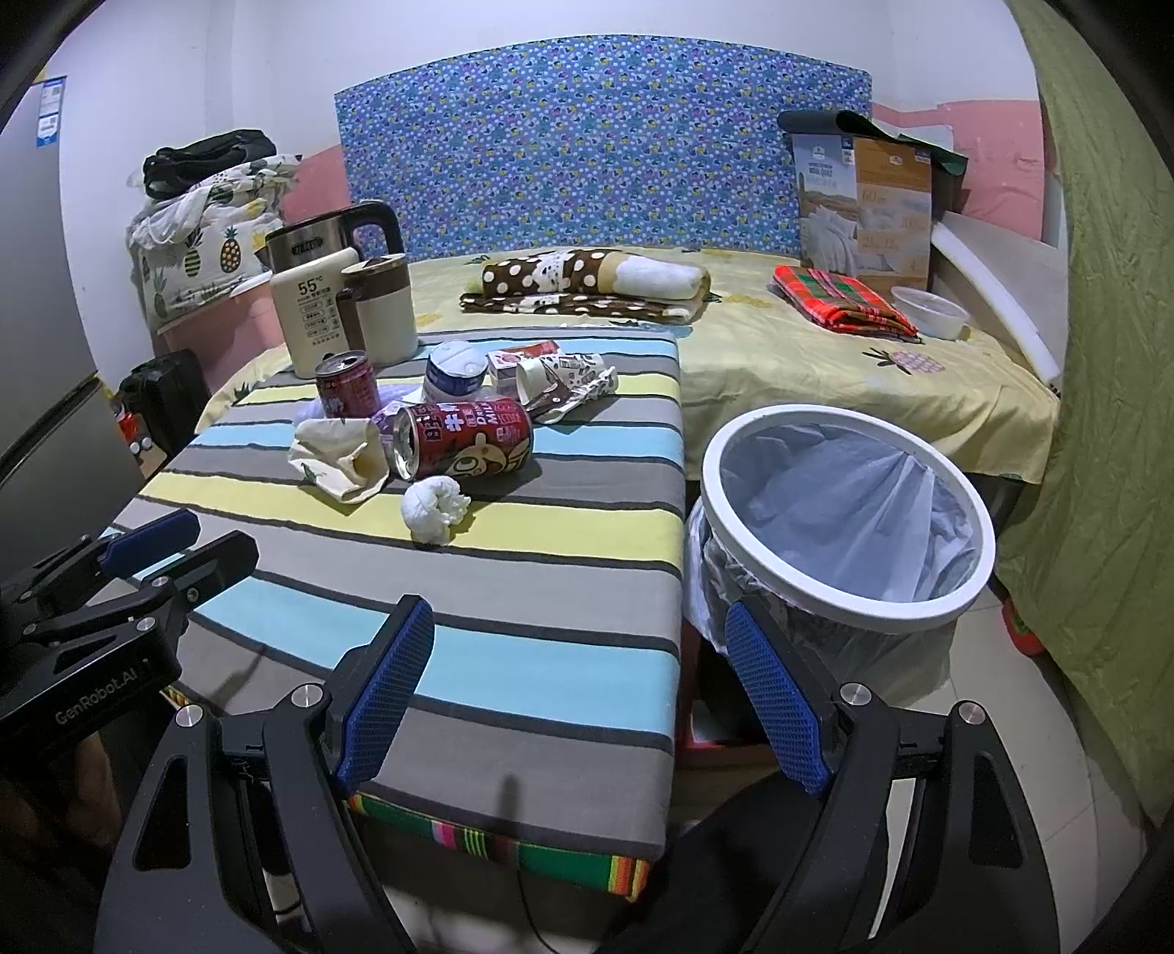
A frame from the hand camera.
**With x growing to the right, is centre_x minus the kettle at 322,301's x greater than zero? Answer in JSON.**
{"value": "yes"}

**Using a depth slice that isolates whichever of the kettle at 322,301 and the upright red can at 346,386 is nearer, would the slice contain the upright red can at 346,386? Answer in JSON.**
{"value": "yes"}

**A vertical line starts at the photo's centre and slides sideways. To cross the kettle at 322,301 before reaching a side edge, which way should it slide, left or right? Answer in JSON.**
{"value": "left"}

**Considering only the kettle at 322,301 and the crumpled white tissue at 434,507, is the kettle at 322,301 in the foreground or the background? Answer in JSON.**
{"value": "the background"}

